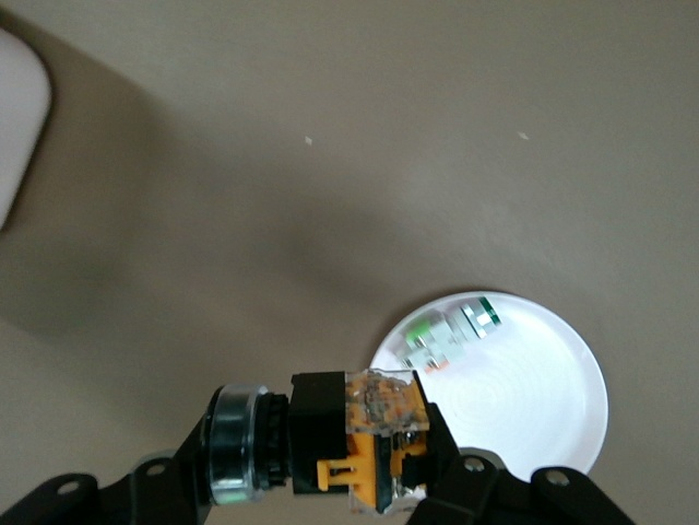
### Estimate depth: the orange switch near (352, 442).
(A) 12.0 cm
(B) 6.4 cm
(A) 12.0 cm

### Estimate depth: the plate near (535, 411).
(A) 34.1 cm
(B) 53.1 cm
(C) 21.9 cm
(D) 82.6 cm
(A) 34.1 cm

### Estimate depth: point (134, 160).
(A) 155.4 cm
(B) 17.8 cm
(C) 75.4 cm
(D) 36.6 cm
(D) 36.6 cm

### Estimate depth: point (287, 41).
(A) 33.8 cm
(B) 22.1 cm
(A) 33.8 cm

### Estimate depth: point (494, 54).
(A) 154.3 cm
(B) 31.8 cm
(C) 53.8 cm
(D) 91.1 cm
(B) 31.8 cm

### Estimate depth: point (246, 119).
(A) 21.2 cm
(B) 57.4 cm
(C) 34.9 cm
(C) 34.9 cm

